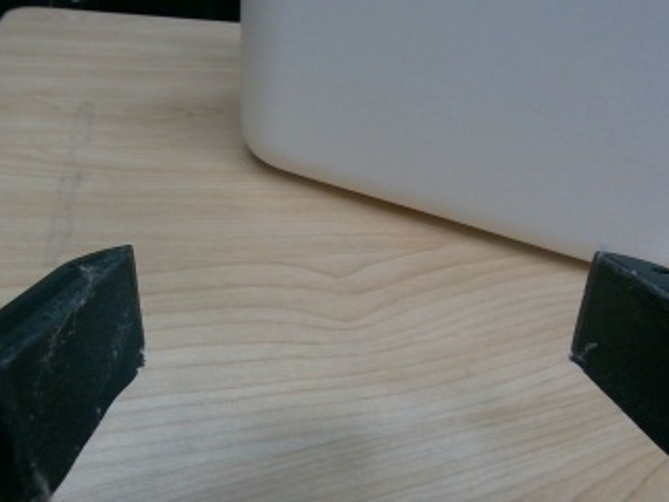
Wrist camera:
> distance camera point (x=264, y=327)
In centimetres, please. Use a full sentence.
Looking through the camera, point (x=264, y=327) is about 17.7 centimeters away.
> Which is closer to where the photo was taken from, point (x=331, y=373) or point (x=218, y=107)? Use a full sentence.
Out of point (x=331, y=373) and point (x=218, y=107), closest to the camera is point (x=331, y=373).
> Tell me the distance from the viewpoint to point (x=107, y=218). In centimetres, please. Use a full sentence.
The image puts point (x=107, y=218) at a depth of 20.8 centimeters.
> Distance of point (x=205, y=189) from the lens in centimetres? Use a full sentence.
From the viewpoint of this photo, point (x=205, y=189) is 23.7 centimeters away.
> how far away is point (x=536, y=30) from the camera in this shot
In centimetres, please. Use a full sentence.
In camera coordinates, point (x=536, y=30) has a depth of 16.8 centimeters.
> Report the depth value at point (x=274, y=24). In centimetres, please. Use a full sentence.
In camera coordinates, point (x=274, y=24) has a depth of 19.3 centimeters.
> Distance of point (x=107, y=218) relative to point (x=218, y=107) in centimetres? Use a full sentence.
Point (x=218, y=107) and point (x=107, y=218) sit about 13.3 centimeters from each other.
